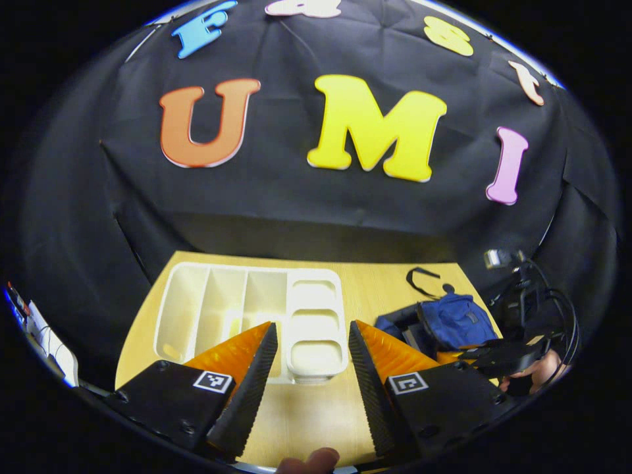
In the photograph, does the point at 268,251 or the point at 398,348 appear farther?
the point at 268,251

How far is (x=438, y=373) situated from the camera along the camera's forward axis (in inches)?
2.50

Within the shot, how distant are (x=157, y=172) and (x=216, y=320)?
1.718 ft

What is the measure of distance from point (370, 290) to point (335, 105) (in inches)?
22.40

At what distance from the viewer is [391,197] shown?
0.54m

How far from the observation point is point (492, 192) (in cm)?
47.9

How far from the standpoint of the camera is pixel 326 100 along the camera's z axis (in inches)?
15.17

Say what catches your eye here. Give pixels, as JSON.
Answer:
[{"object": "bookshelf", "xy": [248, 309]}, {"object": "schoolbag", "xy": [455, 319]}]

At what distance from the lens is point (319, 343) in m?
0.29

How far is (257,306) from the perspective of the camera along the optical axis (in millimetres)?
458

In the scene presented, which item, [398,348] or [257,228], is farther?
[257,228]

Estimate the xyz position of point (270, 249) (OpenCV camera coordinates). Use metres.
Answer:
(-0.146, 0.047, 0.667)

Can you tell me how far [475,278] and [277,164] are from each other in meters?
0.89

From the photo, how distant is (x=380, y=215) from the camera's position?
1.886 feet

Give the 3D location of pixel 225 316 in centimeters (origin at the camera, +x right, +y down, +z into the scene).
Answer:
(-22.0, 22.0, 44.4)

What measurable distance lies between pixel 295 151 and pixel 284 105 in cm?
13.8

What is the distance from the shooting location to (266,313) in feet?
1.54

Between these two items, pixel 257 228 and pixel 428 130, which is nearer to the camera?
pixel 428 130
